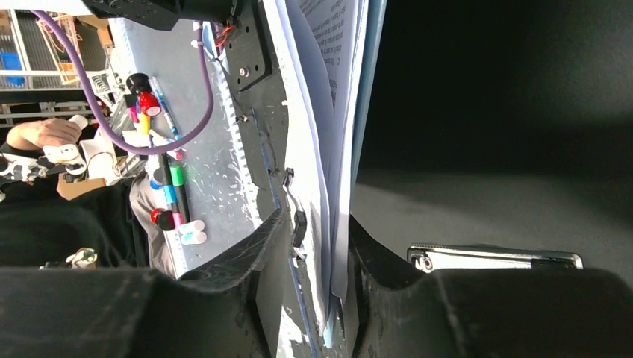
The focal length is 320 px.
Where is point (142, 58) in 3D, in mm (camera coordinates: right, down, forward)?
(-337, -234, 616)

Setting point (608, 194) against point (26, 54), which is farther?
point (26, 54)

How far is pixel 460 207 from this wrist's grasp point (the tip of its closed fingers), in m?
0.090

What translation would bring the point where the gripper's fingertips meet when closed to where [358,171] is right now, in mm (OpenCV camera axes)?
(33, -23, 89)

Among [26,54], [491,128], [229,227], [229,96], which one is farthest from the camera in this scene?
[26,54]

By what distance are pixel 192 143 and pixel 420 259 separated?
1.396 ft

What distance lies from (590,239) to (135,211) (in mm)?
1036

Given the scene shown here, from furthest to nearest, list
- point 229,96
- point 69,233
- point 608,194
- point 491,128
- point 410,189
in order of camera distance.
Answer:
point 69,233, point 229,96, point 410,189, point 491,128, point 608,194

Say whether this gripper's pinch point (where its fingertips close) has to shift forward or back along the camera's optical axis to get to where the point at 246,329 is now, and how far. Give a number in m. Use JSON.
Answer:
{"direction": "back", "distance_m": 0.084}

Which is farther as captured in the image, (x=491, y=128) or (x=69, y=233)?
(x=69, y=233)

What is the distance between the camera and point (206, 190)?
0.515 metres

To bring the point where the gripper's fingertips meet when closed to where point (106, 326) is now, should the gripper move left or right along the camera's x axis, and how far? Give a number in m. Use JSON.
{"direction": "left", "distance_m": 0.017}

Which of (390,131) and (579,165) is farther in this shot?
(390,131)

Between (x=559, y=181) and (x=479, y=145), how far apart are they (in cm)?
4.0

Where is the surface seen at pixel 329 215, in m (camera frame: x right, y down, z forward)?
(0.004, 0.014, 0.122)

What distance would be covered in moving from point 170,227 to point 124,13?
1.484 ft

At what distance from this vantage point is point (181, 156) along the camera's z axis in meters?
0.564

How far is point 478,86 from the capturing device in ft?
0.541

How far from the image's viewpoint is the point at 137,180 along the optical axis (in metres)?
1.043

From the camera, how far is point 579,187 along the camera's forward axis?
14.1 centimetres

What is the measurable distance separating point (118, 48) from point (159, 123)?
268 mm

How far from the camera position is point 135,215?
3.085 ft

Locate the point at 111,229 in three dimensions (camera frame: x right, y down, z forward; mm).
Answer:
(-643, 153, 995)

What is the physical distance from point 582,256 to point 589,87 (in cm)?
7.4

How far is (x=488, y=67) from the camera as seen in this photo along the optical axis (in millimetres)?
159

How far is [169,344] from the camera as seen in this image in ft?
0.128

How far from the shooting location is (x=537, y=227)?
0.510ft
